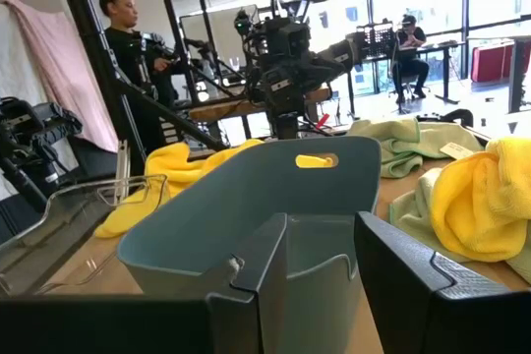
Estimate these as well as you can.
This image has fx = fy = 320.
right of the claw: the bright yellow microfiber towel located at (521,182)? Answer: yes
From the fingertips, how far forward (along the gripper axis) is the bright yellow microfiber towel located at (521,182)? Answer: The bright yellow microfiber towel located at (521,182): 14.9cm.
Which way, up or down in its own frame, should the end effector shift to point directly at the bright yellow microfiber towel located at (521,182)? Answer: It's down in the gripper's frame.
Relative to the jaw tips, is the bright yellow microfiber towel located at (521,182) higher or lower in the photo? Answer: In the photo, the bright yellow microfiber towel located at (521,182) appears higher than the jaw tips.
